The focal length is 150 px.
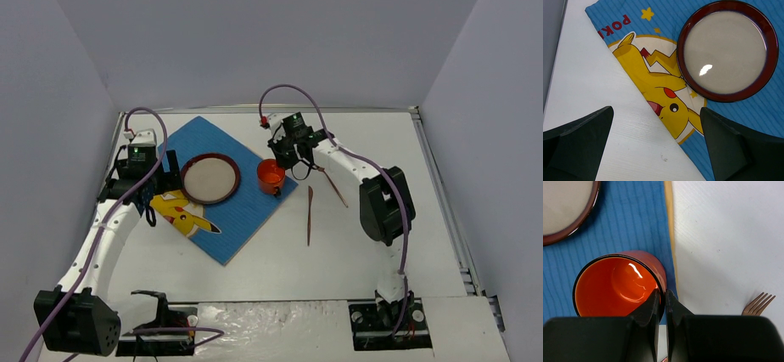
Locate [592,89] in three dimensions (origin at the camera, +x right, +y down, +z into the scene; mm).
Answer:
(-153, -8, 322)

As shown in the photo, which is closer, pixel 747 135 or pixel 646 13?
pixel 747 135

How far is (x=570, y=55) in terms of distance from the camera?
321 millimetres

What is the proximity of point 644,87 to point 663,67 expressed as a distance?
58mm

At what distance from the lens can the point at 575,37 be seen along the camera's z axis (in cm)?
31.9

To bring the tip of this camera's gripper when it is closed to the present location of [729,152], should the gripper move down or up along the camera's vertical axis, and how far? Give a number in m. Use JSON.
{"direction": "down", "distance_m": 0.018}

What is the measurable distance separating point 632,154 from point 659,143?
0.064 metres

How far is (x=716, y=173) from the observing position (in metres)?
0.106

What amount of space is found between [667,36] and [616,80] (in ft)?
0.472

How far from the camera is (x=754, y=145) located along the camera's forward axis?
0.205 feet

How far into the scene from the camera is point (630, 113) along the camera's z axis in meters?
0.322

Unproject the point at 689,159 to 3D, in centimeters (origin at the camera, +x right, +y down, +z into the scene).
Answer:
(6.0, 14.7, 32.2)

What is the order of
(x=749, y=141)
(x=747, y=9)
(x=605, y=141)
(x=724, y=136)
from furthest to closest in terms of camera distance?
(x=747, y=9) → (x=605, y=141) → (x=724, y=136) → (x=749, y=141)

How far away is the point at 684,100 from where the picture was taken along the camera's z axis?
0.316m

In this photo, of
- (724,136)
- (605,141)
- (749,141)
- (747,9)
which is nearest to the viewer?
(749,141)

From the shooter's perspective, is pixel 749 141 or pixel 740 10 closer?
pixel 749 141

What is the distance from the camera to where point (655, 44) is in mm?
312

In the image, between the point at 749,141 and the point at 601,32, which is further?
the point at 601,32

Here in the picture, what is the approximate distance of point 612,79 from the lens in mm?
320

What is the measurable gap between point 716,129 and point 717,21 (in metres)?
0.271

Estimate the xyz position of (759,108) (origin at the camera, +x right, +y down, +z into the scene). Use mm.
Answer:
(207, 32, 311)

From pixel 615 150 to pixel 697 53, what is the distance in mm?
277

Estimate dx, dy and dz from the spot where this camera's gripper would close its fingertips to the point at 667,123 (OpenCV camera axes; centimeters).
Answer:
(1.8, 4.8, 16.8)

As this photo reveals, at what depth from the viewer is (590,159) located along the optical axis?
0.104 m

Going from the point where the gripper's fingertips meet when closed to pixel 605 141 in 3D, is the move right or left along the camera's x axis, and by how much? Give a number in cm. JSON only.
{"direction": "left", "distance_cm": 4.5}

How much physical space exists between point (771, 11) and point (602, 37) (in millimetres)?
353

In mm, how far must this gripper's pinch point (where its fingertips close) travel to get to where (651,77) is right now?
173
